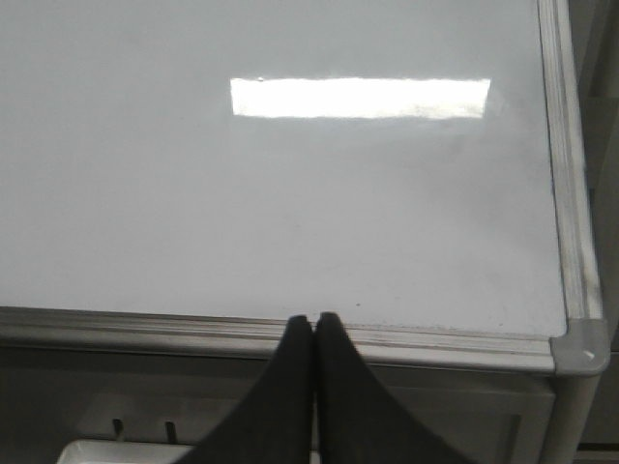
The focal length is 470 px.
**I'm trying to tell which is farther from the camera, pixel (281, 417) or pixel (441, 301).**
pixel (441, 301)

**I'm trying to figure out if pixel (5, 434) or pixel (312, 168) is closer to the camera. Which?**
pixel (312, 168)

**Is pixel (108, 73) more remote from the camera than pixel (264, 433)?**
yes

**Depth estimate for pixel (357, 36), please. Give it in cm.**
31.9cm

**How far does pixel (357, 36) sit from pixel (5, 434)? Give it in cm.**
40.6cm

